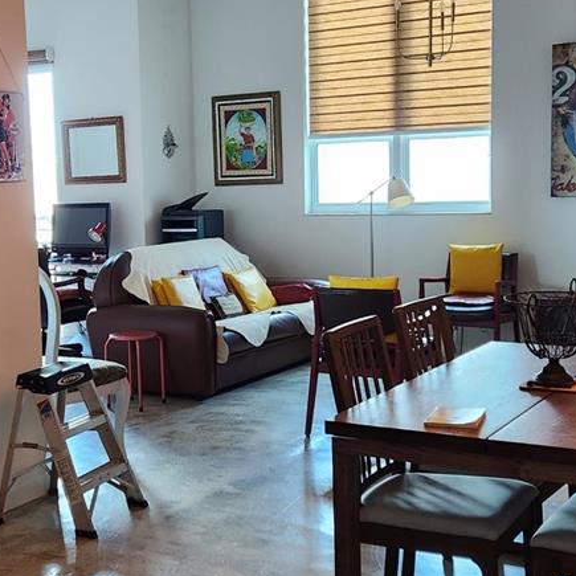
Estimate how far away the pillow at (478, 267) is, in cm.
730.1
